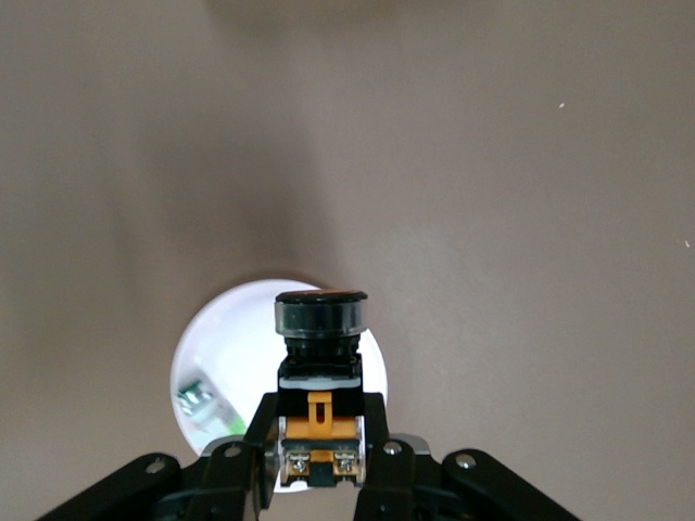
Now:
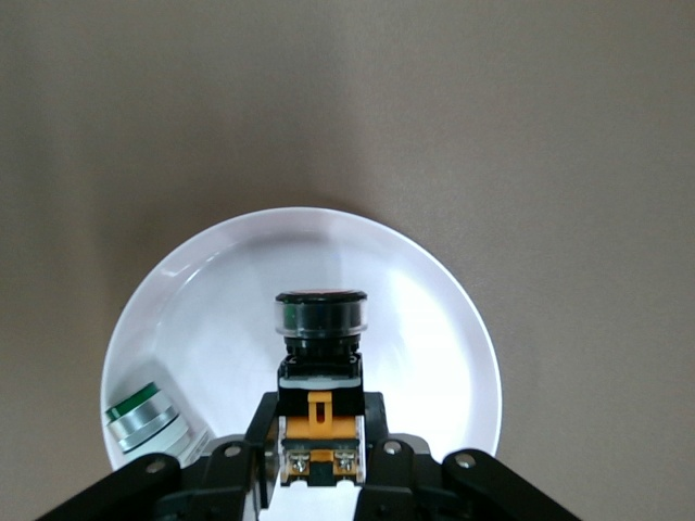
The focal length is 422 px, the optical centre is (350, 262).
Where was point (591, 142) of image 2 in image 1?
[429, 231]
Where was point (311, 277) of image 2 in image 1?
hidden
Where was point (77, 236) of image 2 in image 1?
[152, 302]
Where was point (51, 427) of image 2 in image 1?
[142, 409]
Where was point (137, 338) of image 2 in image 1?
[189, 355]
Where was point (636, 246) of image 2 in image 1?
[460, 286]
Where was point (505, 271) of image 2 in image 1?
[388, 305]
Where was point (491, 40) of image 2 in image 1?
[369, 182]
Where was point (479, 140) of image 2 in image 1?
[367, 235]
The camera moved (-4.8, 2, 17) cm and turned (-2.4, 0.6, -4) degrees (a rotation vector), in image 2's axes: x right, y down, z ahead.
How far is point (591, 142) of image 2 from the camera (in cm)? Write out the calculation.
Same point in image 1: (429, 231)
Lens distortion: small
With the camera's turn undone = (429, 231) rotated by (2.4, -0.6, 4) degrees = (427, 219)
Shift in x = 427 - 591 = -164 px
Pixels from centre = 427 - 350 = 77 px
Depth = (focal length * move right - pixels from centre * move ahead) / shift = (422 * (-4.8) - 77 * 17) / (-164) = (-2025.6 - 1309) / (-164) = -3334.6 / (-164) = 20.3 cm
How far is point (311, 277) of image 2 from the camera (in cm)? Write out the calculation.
Same point in image 1: hidden, so can't triangulate
Depth ~ 19.9 cm
